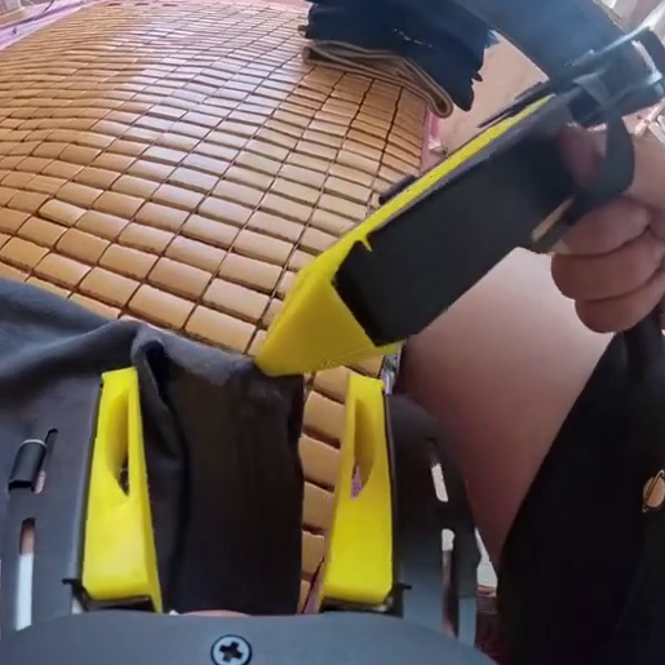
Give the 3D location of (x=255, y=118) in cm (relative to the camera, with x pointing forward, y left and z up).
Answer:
(31.7, 6.5, 21.0)

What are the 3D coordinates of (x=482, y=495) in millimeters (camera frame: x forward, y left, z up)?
(206, -97, -96)

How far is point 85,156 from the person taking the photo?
24.4cm

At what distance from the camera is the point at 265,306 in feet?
0.68

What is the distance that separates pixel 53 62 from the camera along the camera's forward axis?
0.35 meters

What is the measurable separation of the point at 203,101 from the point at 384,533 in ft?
1.32

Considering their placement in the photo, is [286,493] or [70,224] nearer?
[286,493]

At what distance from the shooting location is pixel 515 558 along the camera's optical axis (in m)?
0.18

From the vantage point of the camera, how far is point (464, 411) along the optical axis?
21.8 centimetres

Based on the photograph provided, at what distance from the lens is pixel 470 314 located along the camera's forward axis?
229 mm

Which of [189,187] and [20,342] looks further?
[189,187]

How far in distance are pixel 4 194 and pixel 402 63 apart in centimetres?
49.4

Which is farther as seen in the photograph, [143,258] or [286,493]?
[143,258]

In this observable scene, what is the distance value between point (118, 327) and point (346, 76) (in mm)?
441

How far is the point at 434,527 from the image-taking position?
0.246 ft

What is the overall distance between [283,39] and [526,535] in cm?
67.9

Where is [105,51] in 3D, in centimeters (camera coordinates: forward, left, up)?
(38.8, 31.1, 44.7)

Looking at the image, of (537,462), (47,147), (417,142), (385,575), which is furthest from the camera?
(417,142)

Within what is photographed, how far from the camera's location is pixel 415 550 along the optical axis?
6.9cm

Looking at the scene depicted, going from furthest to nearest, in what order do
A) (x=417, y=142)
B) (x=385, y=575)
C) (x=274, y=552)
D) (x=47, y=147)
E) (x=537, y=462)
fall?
1. (x=417, y=142)
2. (x=47, y=147)
3. (x=537, y=462)
4. (x=274, y=552)
5. (x=385, y=575)

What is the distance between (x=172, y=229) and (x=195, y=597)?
21.4cm

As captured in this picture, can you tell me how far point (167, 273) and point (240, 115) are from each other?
21.1 cm

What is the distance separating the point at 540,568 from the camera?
0.515ft
